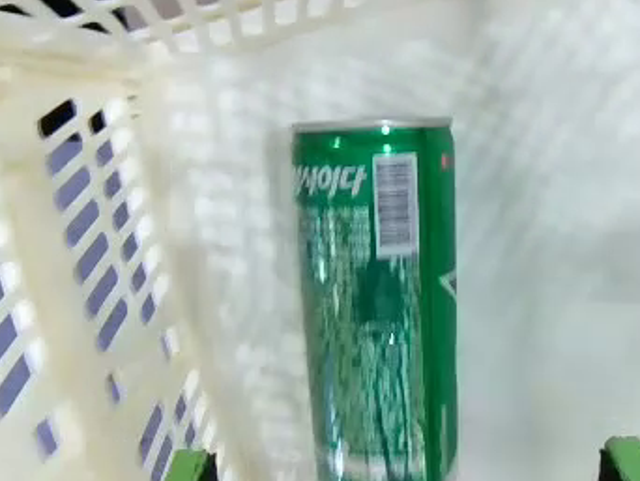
1. How much more depth does point (468, 272) have than point (440, 311)?
about 0.040 meters
2. Find which of point (141, 257) and point (72, 57) lies farther from the camera.
point (141, 257)
